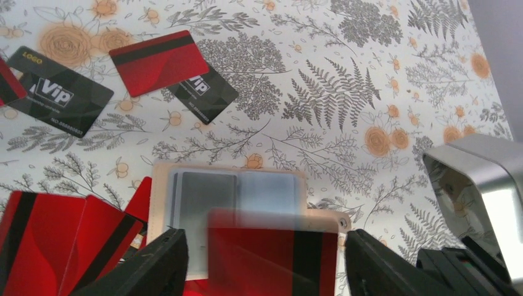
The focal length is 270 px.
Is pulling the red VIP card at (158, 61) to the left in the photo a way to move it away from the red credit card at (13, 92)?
no
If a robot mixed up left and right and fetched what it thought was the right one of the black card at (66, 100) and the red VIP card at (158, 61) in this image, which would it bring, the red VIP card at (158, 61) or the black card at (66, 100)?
the black card
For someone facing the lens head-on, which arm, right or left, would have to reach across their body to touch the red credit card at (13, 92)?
left
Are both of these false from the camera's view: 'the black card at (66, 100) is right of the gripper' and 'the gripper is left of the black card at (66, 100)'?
yes
